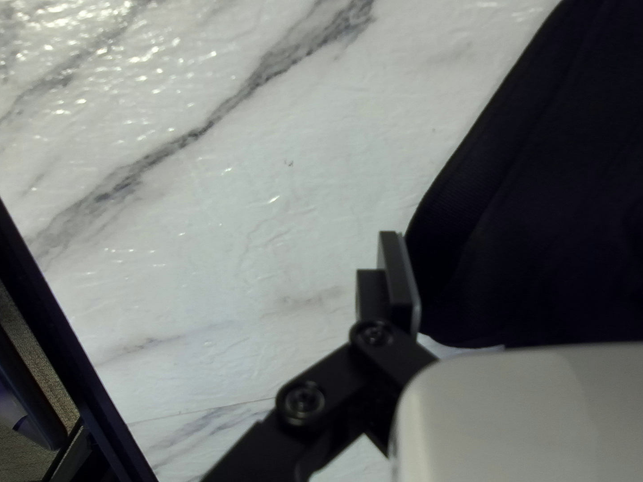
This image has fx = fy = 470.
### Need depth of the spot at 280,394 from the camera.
about 9.6 cm

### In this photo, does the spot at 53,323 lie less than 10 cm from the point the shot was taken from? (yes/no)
no

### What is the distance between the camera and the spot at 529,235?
about 19.1 cm

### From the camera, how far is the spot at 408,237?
about 19.5 cm

